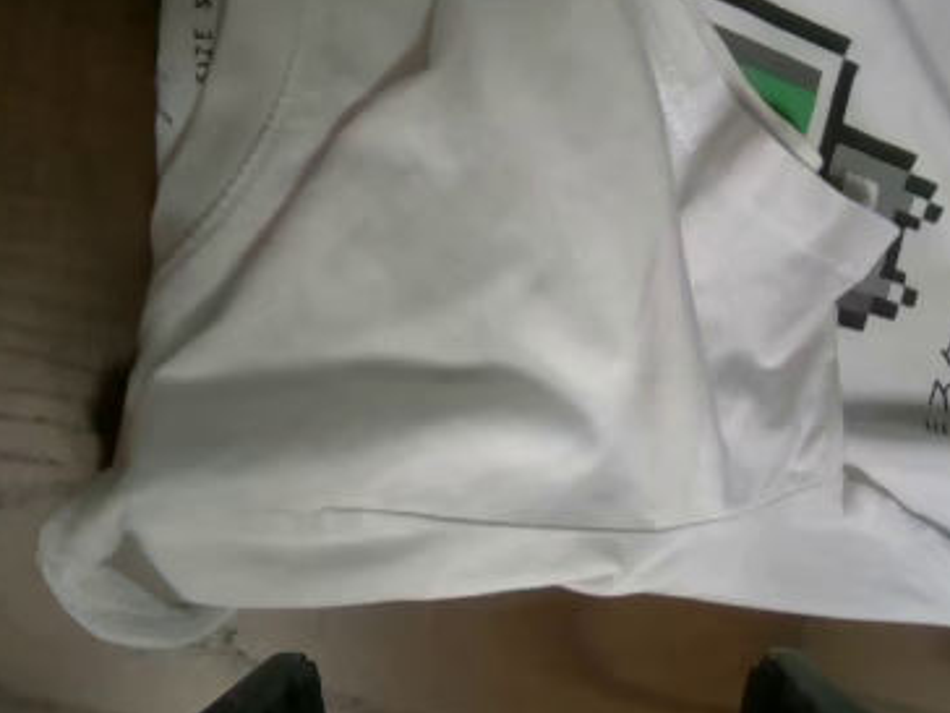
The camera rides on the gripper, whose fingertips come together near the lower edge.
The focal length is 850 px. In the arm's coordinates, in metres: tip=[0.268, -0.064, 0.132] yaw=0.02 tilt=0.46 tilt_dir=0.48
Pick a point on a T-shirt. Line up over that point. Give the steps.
T-shirt: at (758, 265)
Where the gripper would land: (310, 397)
Offset right in the image ≈ 0.132 m
Offset up in the image ≈ 0.030 m
Image right, in the arm's axes = (cos(yaw), sin(yaw)) = (cos(0.02), sin(0.02)) = (1.000, 0.020)
Image up, in the arm's axes = (-sin(yaw), cos(yaw)) = (-0.020, 1.000)
Move = offset right × image right + offset up × image up = 0.132 × (1.000, 0.020) + 0.030 × (-0.020, 1.000) = (0.131, 0.033) m
New position = tip + move = (0.268, -0.064) + (0.131, 0.033) = (0.399, -0.031) m
Distance to move = √(0.131² + 0.033²) = 0.135 m
Lined up to begin with (within 0.02 m)? 0.135 ≥ 0.02, so no
